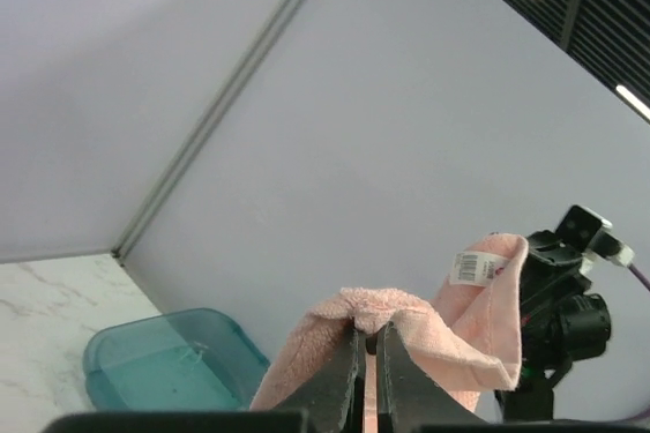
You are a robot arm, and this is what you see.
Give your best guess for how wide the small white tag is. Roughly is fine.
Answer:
28 millimetres
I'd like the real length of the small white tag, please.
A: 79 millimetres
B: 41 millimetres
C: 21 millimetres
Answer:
B
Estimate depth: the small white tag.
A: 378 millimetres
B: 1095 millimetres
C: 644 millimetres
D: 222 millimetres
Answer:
A
